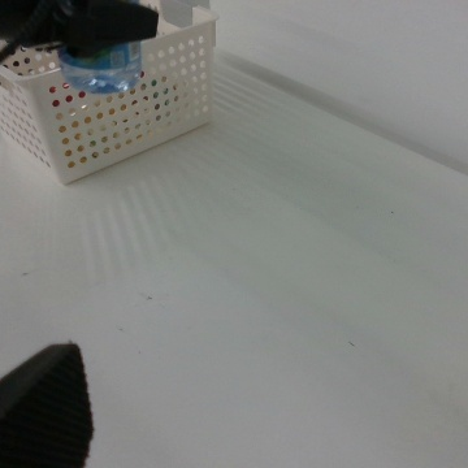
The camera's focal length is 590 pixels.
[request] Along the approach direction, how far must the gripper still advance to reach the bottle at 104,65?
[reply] 36.6 cm
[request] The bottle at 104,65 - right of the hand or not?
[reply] No
